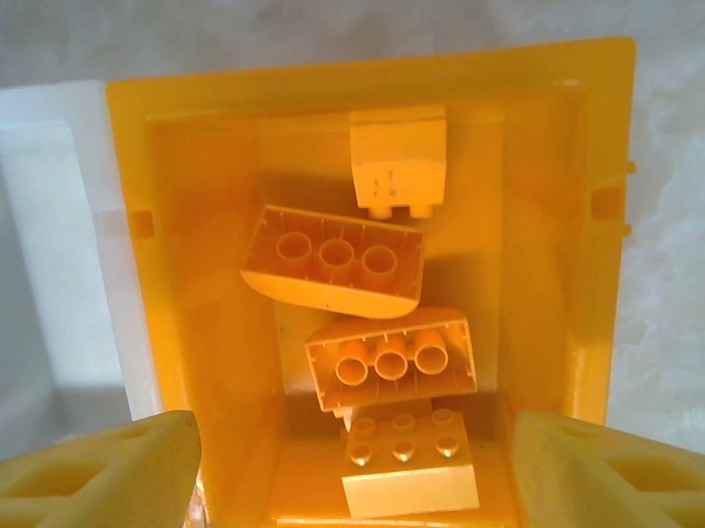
Question: Tell me the gap between the fingertips and the orange bin at column 524, row 233. Give it in cm. Number only.
Answer: 9.0

